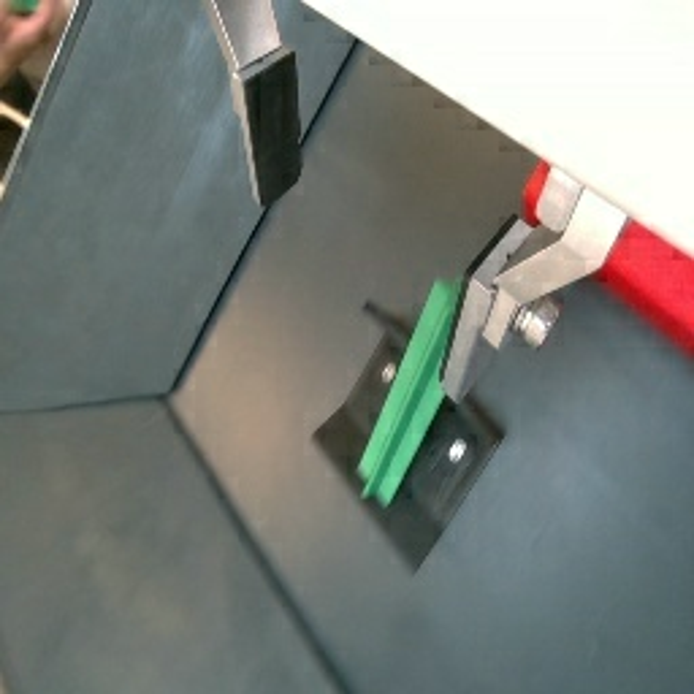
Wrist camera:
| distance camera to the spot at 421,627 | 35.7cm |
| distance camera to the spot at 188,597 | 39.4cm |
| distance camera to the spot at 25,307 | 43.2cm |
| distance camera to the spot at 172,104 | 40.4cm |
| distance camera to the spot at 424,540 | 34.0cm |
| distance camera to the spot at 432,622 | 35.4cm |
